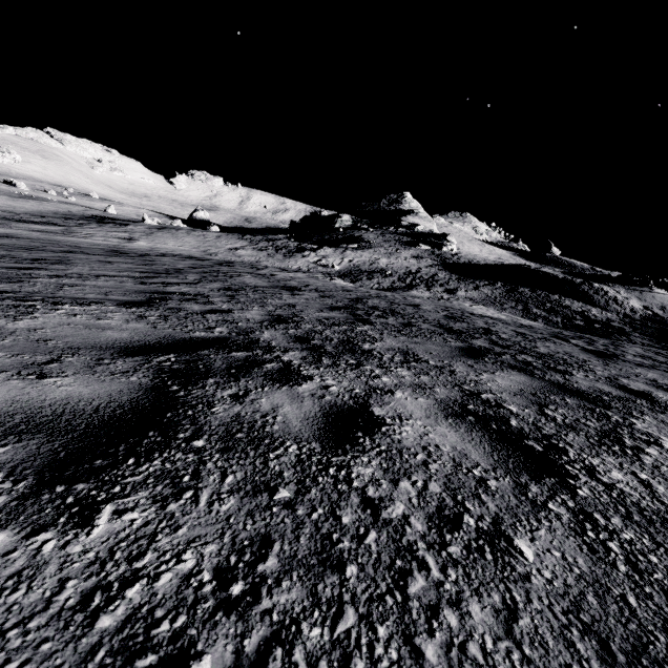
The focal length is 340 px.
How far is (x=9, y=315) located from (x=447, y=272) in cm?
3477

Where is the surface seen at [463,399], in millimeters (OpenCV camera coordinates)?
(1085, 548, 2811)

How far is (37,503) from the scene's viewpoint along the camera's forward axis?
104cm

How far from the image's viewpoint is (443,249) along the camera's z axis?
4969 cm

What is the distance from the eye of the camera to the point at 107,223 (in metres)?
32.7

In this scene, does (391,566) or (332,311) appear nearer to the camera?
(391,566)

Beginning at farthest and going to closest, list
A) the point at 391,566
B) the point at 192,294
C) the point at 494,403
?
the point at 192,294, the point at 494,403, the point at 391,566

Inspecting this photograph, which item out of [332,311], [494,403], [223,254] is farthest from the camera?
[223,254]

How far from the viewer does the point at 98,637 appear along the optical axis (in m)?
0.72

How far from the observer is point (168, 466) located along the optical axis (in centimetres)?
135

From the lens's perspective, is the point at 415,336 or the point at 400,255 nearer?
the point at 415,336

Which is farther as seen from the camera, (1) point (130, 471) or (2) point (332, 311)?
(2) point (332, 311)

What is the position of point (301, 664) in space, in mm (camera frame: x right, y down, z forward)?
(-71, 732, 744)

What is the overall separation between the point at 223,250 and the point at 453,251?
34.6 meters

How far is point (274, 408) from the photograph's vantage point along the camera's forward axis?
2.07m

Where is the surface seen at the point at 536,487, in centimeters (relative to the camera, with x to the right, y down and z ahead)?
(97, 74, 162)

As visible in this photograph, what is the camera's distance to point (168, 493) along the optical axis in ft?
3.93

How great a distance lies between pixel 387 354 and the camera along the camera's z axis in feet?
13.5

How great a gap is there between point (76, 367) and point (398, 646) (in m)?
2.34

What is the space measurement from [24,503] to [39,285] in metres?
5.94

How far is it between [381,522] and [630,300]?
35.5 m

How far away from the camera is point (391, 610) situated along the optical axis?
90 cm

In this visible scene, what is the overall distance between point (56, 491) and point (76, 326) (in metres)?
2.61
